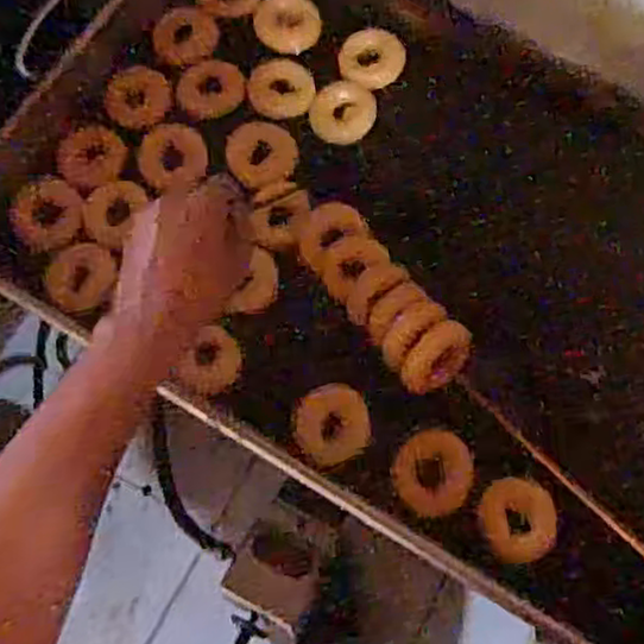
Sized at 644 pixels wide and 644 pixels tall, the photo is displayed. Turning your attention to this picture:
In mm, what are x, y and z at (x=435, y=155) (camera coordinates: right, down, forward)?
(125, -184, 892)

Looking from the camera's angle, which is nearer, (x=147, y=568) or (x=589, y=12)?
(x=589, y=12)

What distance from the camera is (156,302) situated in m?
0.81

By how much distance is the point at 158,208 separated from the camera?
2.788 feet

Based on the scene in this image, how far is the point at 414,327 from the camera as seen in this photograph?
77.7 cm

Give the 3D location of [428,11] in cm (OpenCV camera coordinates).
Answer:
(11.3, -33.2, 85.3)

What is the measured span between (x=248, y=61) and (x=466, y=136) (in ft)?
0.83

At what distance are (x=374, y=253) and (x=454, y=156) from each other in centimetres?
16.7

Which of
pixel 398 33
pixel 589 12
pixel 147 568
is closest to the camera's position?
pixel 589 12

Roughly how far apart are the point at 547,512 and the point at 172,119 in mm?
544

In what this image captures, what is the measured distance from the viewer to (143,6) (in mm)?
880

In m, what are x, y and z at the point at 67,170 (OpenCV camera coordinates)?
(-0.253, -0.153, 0.837)

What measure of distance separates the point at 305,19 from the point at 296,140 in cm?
14.2

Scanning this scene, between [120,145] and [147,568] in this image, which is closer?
[120,145]

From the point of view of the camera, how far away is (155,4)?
0.89m

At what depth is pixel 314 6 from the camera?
0.90 metres

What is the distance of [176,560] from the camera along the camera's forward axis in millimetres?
1550

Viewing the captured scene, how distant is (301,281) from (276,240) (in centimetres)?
5.0

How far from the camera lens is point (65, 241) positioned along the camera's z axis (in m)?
0.83

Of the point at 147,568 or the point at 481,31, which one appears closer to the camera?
the point at 481,31

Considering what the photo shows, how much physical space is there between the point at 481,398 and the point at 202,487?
0.33m

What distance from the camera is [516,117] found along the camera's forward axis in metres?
0.86

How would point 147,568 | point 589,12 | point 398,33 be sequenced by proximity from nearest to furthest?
1. point 589,12
2. point 398,33
3. point 147,568
